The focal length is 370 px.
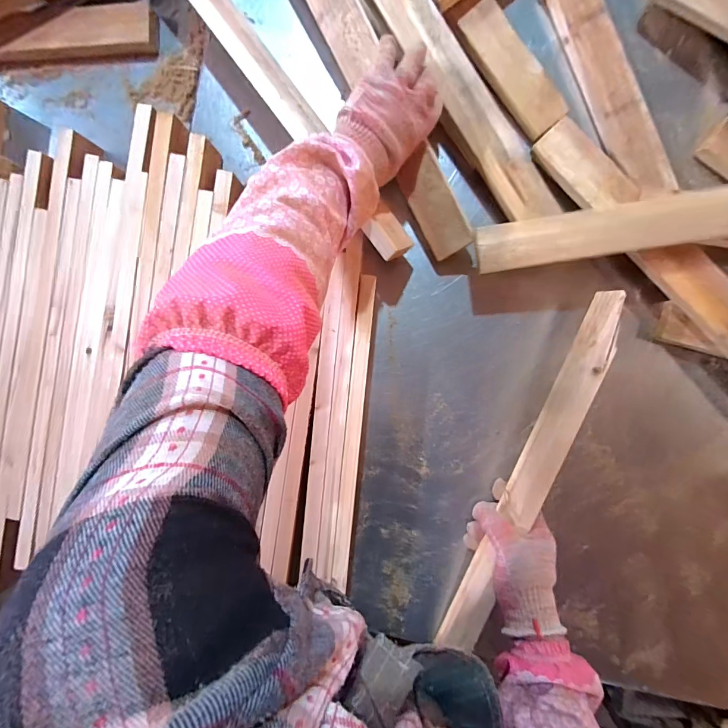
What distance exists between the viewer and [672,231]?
40.4 centimetres

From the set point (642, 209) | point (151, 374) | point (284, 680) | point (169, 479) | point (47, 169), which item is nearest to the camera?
point (284, 680)

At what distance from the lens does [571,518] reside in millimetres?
482

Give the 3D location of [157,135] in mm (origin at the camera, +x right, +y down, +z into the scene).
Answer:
(-238, -263, 430)

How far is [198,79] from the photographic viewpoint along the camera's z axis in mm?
479

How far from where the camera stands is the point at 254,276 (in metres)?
0.236

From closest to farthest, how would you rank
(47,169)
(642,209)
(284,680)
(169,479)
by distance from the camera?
(284,680)
(169,479)
(642,209)
(47,169)

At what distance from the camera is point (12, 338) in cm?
46.4

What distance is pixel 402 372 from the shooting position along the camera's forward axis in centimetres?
48.8

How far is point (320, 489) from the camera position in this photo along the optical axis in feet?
1.451

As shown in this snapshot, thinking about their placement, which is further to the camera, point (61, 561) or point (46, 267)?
point (46, 267)

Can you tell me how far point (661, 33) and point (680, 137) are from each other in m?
0.125

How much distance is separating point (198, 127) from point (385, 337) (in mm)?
362

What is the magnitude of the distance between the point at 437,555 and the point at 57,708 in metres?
0.454

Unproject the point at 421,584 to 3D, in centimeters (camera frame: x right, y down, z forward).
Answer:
(7.6, 29.3, 49.6)

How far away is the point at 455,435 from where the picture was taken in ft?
1.590

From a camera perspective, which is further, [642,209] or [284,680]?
[642,209]

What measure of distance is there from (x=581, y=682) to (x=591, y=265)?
0.457 m

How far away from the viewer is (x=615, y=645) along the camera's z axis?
0.475m

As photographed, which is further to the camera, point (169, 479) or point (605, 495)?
point (605, 495)

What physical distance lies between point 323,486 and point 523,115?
514mm

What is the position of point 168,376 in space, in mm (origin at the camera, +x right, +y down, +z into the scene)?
(-103, 7, 196)

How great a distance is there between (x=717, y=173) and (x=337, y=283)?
48.6 cm
